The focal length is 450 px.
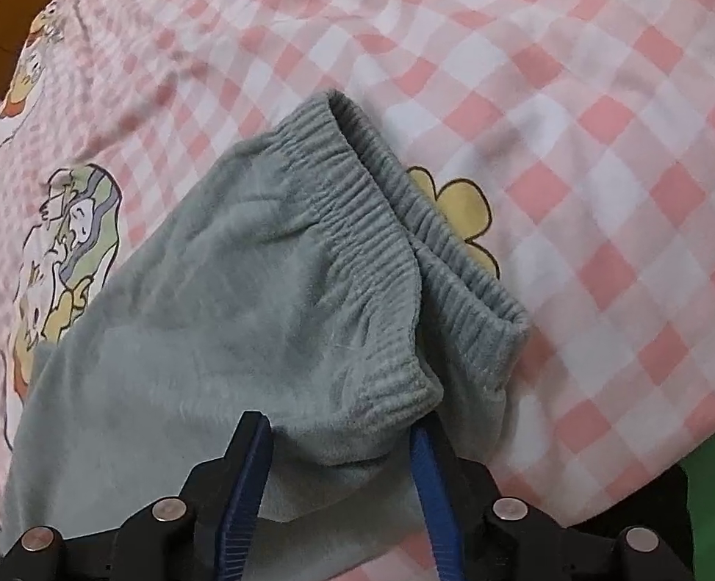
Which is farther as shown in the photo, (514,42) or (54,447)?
(54,447)

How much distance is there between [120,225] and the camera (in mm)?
289

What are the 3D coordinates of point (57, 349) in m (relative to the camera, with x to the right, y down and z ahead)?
(-0.192, 0.036, 0.243)

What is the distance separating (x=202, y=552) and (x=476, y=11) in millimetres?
198

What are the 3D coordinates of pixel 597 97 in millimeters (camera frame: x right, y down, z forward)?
(81, -66, 127)

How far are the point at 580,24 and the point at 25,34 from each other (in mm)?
2390

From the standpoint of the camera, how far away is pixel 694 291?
4.62 inches

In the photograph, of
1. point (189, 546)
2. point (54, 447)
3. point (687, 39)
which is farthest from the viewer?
point (54, 447)

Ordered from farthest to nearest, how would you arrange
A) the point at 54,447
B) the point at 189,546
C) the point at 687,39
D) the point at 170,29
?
the point at 170,29 → the point at 54,447 → the point at 687,39 → the point at 189,546

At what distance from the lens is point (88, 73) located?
40.4cm

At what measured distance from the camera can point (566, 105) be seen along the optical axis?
13.3cm

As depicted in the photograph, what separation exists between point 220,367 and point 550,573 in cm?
14.6

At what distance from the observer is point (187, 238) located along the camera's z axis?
18.0cm

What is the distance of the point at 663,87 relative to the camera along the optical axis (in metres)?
0.114

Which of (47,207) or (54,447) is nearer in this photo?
(54,447)

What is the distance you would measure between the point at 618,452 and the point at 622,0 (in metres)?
0.162

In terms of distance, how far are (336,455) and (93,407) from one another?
0.176 meters

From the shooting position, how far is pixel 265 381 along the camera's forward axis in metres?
0.162

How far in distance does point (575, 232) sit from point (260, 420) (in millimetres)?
108

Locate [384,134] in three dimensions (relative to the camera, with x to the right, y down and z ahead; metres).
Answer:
(0.010, -0.057, 0.158)

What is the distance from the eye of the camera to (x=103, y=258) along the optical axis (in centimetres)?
28.9

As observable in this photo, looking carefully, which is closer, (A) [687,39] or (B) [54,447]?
(A) [687,39]

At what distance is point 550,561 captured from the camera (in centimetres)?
6.1
